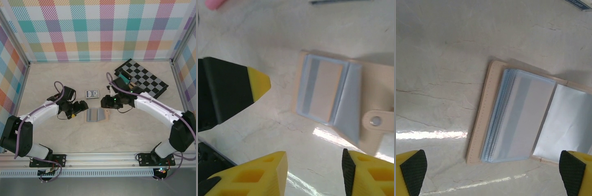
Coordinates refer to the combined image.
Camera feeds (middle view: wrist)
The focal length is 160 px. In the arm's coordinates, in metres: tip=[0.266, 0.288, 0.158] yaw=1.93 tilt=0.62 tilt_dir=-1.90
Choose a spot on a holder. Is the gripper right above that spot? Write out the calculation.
Holder: at (347, 102)
Where the gripper would land: (364, 118)
Error right in the picture ≈ -0.024 m
Error up in the picture ≈ 0.019 m
Picture right, in the arm's axes = (cos(yaw), sin(yaw)) = (cos(1.93), sin(1.93)) = (-0.352, 0.936)
Picture up, in the arm's axes = (-sin(yaw), cos(yaw)) = (-0.936, -0.352)
Move = error right × picture right + error up × picture up = -0.024 × (-0.352, 0.936) + 0.019 × (-0.936, -0.352) = (-0.009, -0.029) m
Goal = tip + move = (0.266, 0.288) + (-0.009, -0.029) = (0.257, 0.259) m
Distance to move = √((-0.009)² + (-0.029)²) = 0.030 m
Lined up (within 0.02 m)? 0.030 ≥ 0.02, so no
